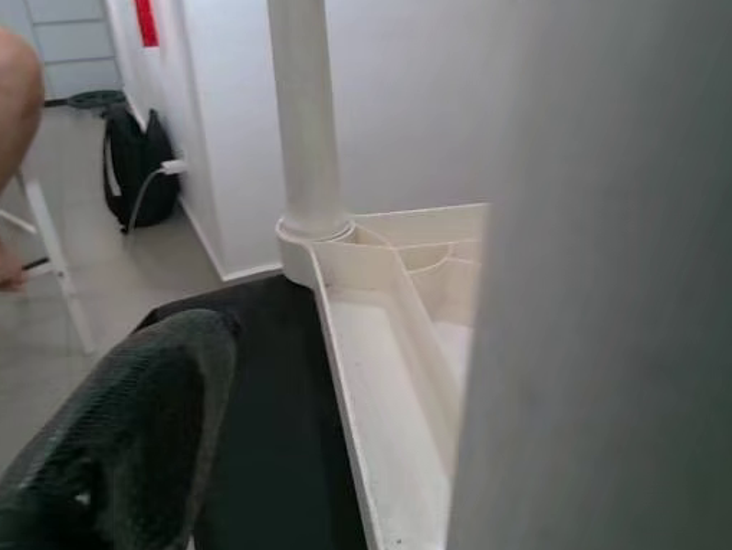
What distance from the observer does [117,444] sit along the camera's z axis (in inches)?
2.61

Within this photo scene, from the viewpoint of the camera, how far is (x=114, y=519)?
65 millimetres

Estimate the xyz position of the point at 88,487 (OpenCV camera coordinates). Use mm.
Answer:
(-30, 23, 63)

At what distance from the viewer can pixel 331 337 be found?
0.303 metres

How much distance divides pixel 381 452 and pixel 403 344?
70 millimetres

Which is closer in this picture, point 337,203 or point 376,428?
point 376,428

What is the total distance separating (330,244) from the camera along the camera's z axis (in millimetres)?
359

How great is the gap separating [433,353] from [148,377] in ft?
0.723

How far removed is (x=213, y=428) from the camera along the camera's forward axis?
85 mm

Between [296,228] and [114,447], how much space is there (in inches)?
12.29

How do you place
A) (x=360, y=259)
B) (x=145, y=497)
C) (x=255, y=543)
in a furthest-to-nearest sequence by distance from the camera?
(x=360, y=259) > (x=255, y=543) > (x=145, y=497)

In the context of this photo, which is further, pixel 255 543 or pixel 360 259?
pixel 360 259

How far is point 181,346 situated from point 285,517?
18.8cm

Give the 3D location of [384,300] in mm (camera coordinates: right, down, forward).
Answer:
(11, 15, 337)

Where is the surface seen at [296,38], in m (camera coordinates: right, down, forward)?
(-0.040, -0.139, 0.338)

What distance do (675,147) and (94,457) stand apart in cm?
10.2

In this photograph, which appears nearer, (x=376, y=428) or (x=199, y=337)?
(x=199, y=337)

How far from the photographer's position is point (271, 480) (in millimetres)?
261

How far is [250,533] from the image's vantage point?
0.240m

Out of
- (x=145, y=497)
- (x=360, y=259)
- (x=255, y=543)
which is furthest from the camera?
(x=360, y=259)

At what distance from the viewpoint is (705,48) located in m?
0.097

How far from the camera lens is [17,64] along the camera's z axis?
1.108 metres

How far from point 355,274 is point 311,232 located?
47 millimetres
